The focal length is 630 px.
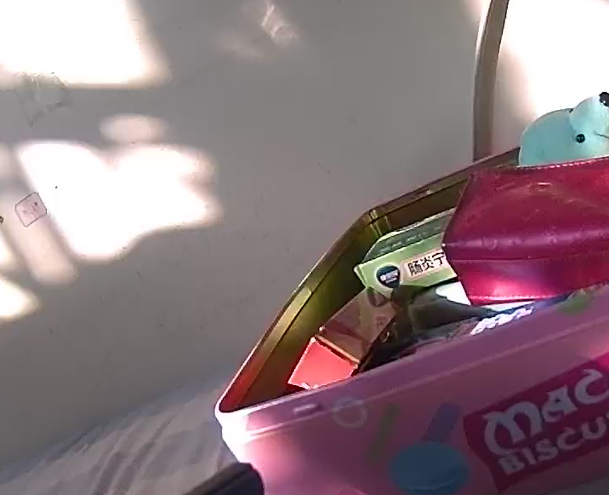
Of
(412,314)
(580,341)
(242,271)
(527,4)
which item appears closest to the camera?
(580,341)

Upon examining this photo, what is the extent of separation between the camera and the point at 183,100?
52.2 centimetres

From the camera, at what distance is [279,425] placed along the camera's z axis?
22.7 centimetres

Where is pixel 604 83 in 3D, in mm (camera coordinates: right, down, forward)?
(234, -140, 461)

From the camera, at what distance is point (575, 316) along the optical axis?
178mm

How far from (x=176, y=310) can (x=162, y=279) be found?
32 millimetres

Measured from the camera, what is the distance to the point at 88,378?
62.1 centimetres

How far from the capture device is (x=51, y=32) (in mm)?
520

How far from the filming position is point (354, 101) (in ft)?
1.641

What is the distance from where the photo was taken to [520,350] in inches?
7.35

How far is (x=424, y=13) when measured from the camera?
0.470m

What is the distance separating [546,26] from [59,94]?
16.54 inches

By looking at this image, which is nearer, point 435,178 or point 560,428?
point 560,428

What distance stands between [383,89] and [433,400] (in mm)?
341

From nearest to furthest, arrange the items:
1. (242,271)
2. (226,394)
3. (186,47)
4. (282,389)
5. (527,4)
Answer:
(226,394) → (282,389) → (527,4) → (186,47) → (242,271)

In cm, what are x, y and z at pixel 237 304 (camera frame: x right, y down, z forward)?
(-6.1, 5.0, 56.9)

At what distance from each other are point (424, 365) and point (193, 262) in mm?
391

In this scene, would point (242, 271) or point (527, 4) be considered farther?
point (242, 271)

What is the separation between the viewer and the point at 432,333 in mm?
303

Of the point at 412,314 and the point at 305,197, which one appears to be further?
the point at 305,197

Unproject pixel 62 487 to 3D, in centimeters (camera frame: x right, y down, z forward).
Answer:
(-22.1, 19.5, 49.6)

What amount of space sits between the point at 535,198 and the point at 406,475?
5.46 inches

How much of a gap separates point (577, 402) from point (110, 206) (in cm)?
46.7
